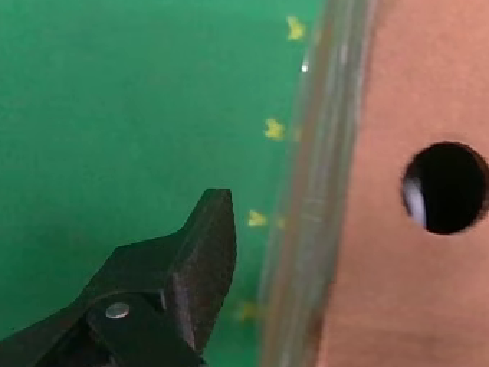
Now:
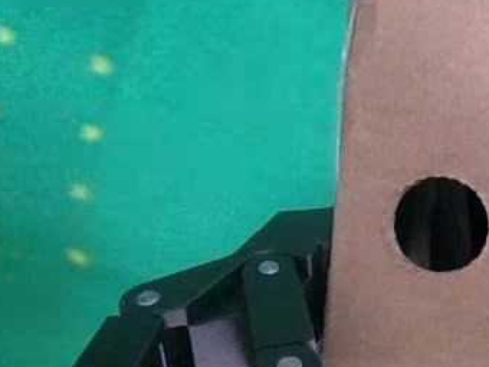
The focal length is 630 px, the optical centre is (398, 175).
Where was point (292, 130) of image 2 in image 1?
out of view
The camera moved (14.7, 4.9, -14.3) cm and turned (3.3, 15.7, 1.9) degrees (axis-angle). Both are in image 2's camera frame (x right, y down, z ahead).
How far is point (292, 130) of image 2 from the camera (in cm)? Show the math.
Match in image 1: out of view, so can't triangulate
Depth ≈ 58.1 cm
